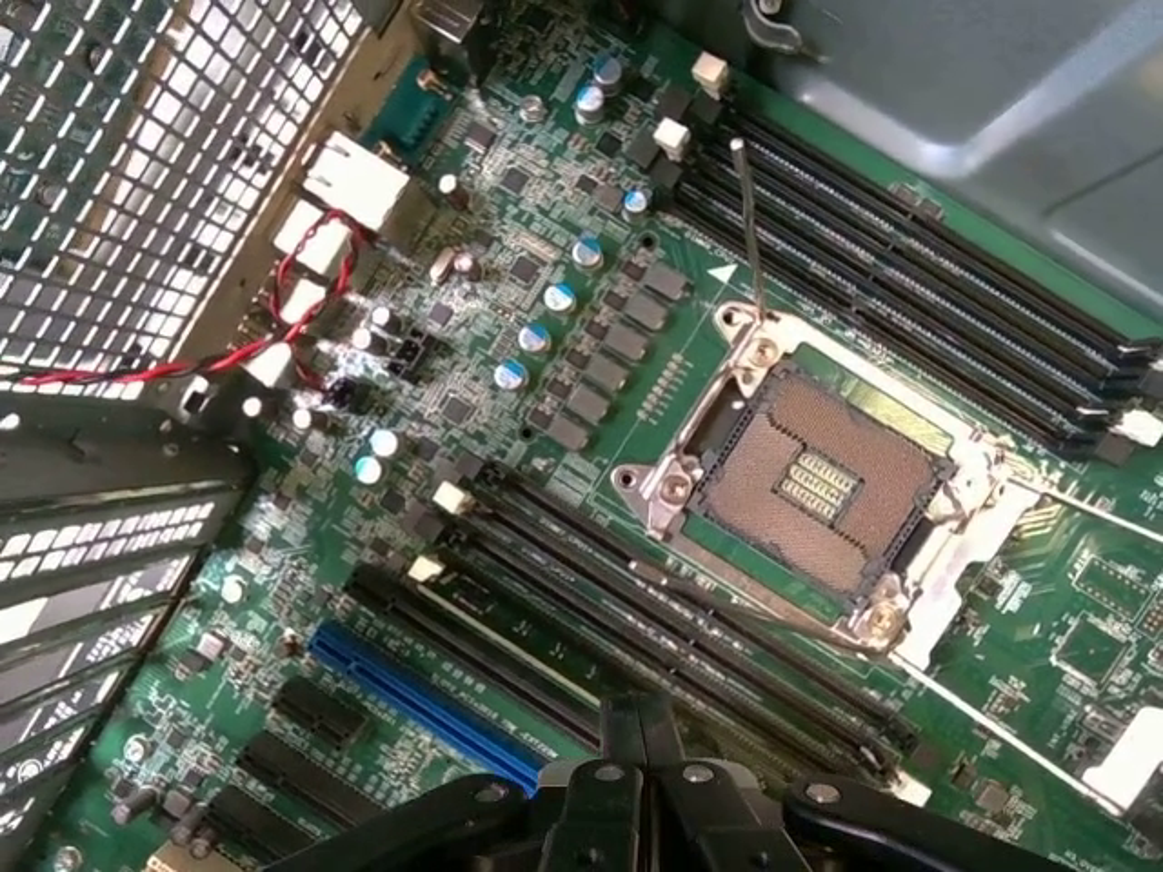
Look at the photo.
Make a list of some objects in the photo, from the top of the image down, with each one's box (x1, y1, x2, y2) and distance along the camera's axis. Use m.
green computer motherboard: [33, 9, 1163, 872], 0.205 m
silver cylindrical capacitor: [592, 53, 625, 96], 0.202 m
silver cylindrical capacitor: [574, 84, 605, 125], 0.203 m
black PCIe slot: [731, 113, 1158, 367], 0.199 m
black PCIe slot: [694, 147, 1118, 416], 0.202 m
silver cylindrical capacitor: [438, 173, 471, 211], 0.201 m
black PCIe slot: [676, 185, 1101, 458], 0.201 m
silver cylindrical capacitor: [452, 251, 483, 282], 0.202 m
silver cylindrical capacitor: [351, 327, 389, 356], 0.203 m
black PCIe slot: [487, 465, 916, 750], 0.207 m
black PCIe slot: [472, 525, 867, 776], 0.211 m
black RAM slot: [467, 527, 863, 778], 0.207 m
black PCIe slot: [443, 529, 863, 781], 0.209 m
black PCIe slot: [345, 567, 600, 750], 0.205 m
blue PCIe slot: [307, 621, 542, 794], 0.206 m
black RAM slot: [273, 676, 367, 748], 0.207 m
black PCIe slot: [236, 732, 383, 828], 0.208 m
black RAM slot: [205, 785, 314, 861], 0.208 m
silver cylindrical capacitor: [111, 785, 162, 827], 0.214 m

